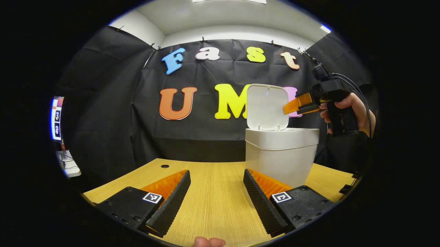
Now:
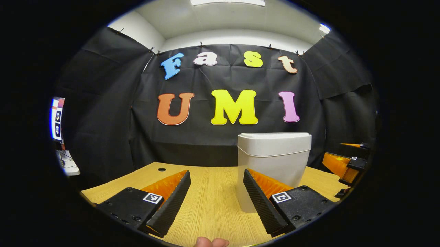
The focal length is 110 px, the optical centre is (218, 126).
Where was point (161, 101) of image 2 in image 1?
[163, 95]
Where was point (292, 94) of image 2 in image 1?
[295, 89]
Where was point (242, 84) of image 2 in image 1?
[246, 79]
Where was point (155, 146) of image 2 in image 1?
[158, 142]
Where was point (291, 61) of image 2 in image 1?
[294, 58]
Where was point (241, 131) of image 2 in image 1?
[245, 125]
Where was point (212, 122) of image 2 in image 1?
[216, 116]
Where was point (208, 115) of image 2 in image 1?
[212, 109]
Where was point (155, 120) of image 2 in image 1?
[157, 115]
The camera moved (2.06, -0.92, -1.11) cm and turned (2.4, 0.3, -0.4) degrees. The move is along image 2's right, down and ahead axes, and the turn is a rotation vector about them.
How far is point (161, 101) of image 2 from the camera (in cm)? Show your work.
In image 1: (163, 95)
Lens distortion: too large to triangulate
Estimated depth ≈ 71.7 cm
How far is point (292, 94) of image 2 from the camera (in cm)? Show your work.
In image 1: (295, 89)
Lens distortion: too large to triangulate
Estimated depth ≈ 69.9 cm
